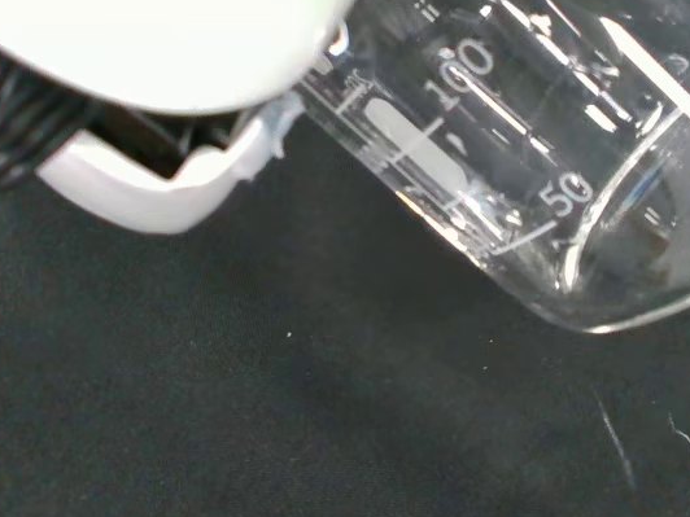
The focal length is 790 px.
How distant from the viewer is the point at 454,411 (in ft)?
0.738

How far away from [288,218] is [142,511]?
0.089 meters

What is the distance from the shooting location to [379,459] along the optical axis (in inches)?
8.65

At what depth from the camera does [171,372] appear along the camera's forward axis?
216 millimetres

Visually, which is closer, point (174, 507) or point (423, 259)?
point (174, 507)

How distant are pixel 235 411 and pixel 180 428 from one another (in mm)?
15

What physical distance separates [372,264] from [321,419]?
4.6 centimetres

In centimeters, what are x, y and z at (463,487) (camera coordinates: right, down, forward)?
(3.3, 6.5, 22.1)

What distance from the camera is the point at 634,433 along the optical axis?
9.09 inches

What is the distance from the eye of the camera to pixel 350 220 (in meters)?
0.231

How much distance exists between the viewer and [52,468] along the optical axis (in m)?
0.208

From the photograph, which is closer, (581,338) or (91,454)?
(91,454)

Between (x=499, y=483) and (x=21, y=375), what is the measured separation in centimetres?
13.4

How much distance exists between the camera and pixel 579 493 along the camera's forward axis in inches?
8.88

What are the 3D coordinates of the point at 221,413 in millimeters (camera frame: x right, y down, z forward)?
(-34, 43, 216)

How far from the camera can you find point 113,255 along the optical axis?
0.721 ft

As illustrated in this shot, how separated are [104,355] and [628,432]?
15.0 centimetres

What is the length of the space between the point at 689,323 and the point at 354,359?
10.3 cm

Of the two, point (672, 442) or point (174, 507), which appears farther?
point (672, 442)

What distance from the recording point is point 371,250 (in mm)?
230

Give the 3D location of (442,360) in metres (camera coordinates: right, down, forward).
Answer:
(0.028, 0.030, 0.227)
